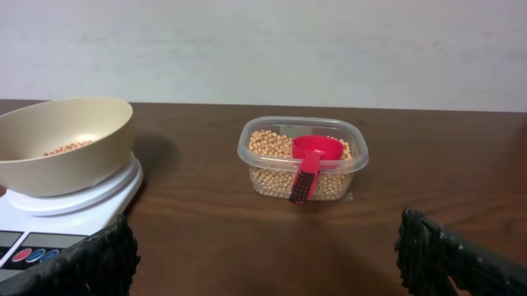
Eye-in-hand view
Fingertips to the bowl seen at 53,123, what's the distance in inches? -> 15.7
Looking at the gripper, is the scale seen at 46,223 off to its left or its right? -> left
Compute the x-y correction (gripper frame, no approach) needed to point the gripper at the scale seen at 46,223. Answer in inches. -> 9.2 to the left; 4.9 down
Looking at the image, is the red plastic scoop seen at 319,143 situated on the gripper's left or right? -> right
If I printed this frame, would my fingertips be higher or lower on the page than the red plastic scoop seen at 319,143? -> lower
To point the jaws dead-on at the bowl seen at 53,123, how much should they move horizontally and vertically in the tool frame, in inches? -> 11.3 to the left; 2.0 down
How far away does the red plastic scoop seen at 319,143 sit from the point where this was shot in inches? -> 14.2
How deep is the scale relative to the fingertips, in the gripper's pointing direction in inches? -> 6.0
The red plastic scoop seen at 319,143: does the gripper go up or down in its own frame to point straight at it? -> down
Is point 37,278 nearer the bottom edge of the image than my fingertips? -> yes
